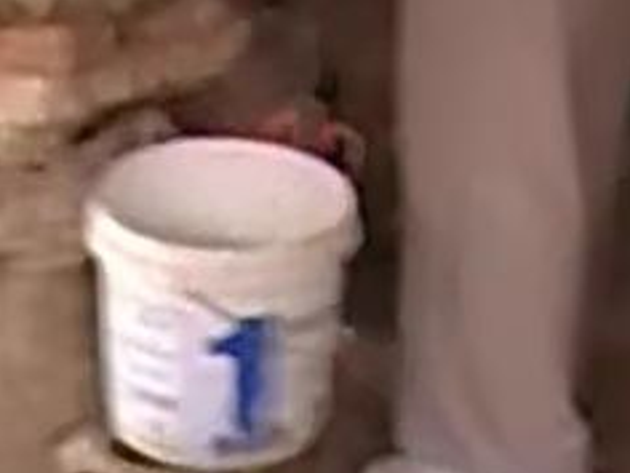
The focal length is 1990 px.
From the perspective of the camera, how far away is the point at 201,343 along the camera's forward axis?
1.920 meters

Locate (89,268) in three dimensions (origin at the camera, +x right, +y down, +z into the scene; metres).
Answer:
(-0.225, 0.032, 1.981)

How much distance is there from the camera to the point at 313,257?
6.108ft

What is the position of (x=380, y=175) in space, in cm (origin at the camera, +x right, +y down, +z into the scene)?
(7.9, -7.4, 239.2)

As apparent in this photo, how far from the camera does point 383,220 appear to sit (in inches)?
95.71

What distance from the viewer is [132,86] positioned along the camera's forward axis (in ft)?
6.673

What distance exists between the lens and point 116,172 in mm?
2058

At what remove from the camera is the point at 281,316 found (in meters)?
1.925

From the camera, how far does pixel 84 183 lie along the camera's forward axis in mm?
2039

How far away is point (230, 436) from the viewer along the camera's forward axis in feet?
6.467

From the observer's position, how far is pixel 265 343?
1.910m
